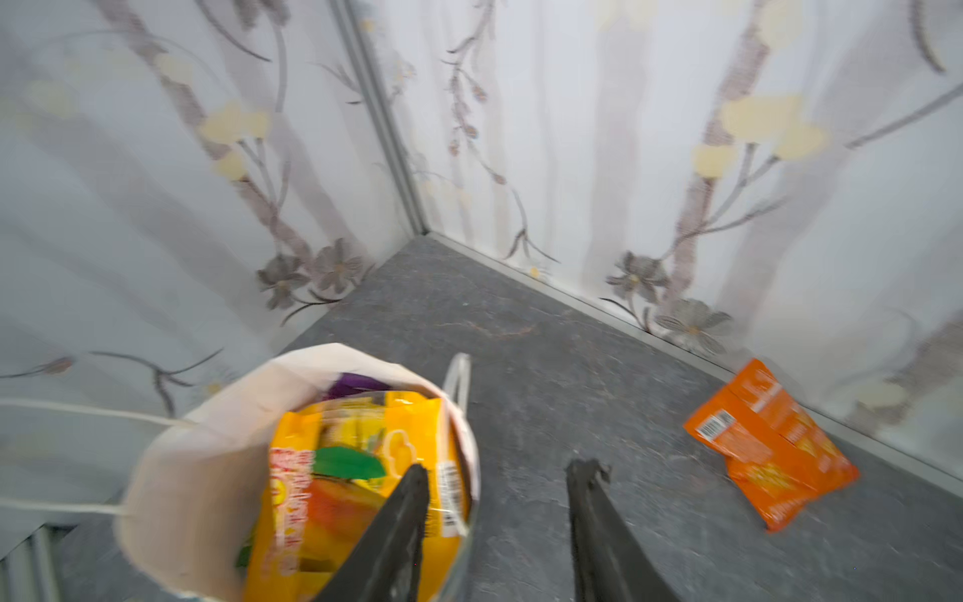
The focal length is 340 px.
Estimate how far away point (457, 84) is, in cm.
50.7
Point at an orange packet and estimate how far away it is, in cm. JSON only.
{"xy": [787, 465], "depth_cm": 37.9}
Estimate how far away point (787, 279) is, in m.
0.393
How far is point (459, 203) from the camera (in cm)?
68.0
